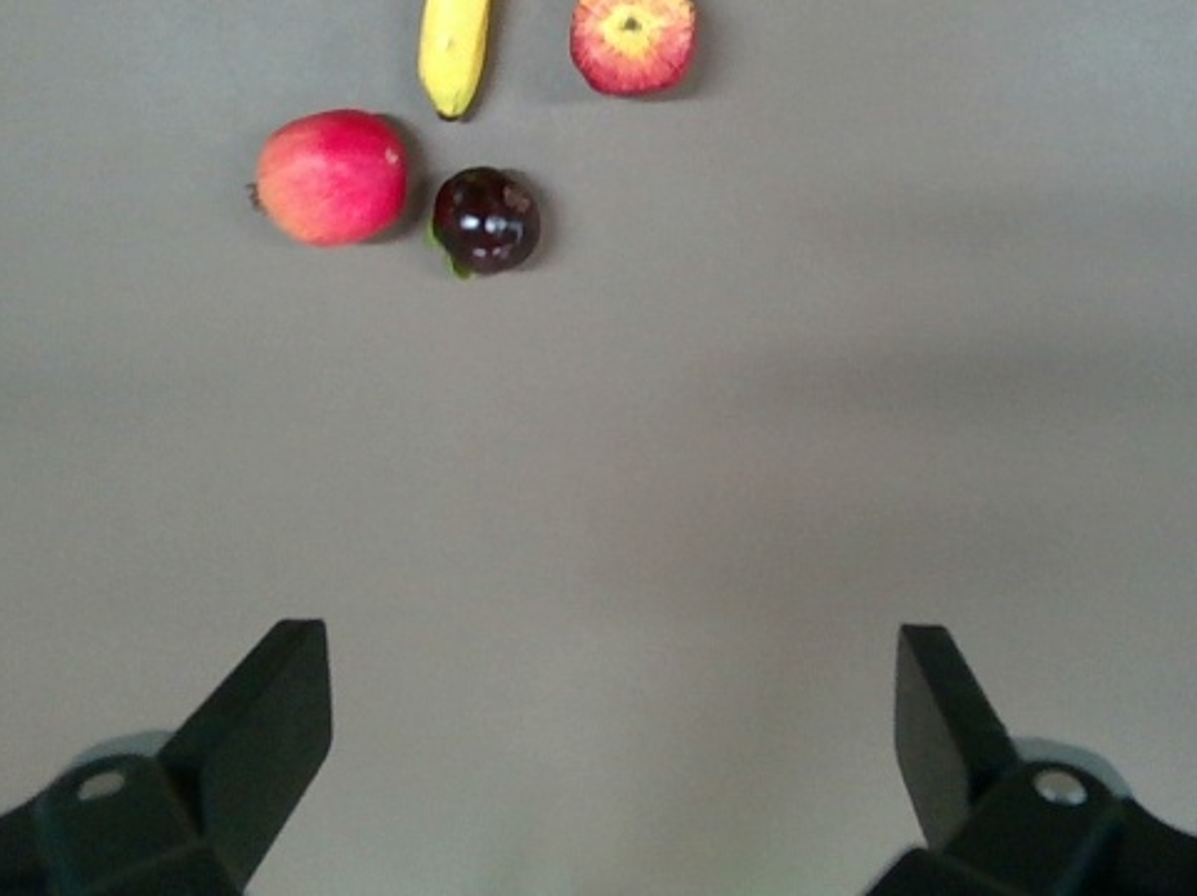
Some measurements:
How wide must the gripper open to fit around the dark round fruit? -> About 5.8 cm.
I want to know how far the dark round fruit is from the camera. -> About 52.5 cm.
